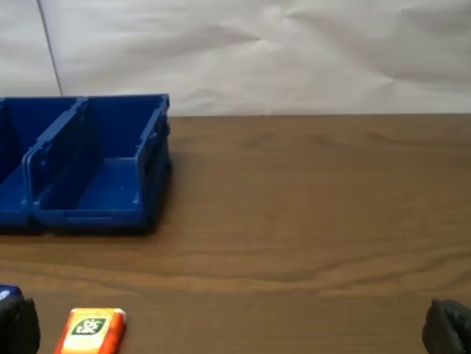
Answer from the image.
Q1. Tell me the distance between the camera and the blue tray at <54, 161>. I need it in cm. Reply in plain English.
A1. The blue tray at <54, 161> lies at roughly 38.8 cm from the camera.

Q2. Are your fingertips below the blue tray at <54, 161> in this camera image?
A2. Yes.

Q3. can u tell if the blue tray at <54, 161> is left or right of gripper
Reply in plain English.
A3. The side of the gripper that the blue tray at <54, 161> is on is the left.

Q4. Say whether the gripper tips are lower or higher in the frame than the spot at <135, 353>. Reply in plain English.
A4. In the frame, the gripper tips appear higher than the spot at <135, 353>.

